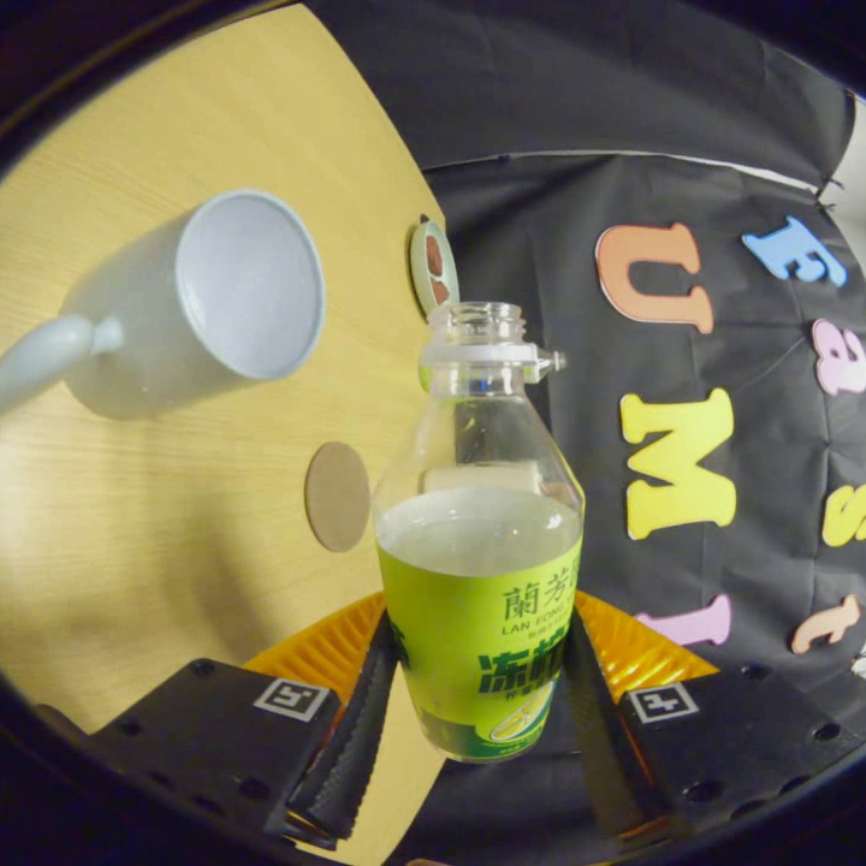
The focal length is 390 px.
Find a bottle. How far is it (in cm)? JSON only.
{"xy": [478, 494], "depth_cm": 9.8}
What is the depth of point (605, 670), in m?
0.083
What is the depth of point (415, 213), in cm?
64.6
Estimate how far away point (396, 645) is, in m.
0.113
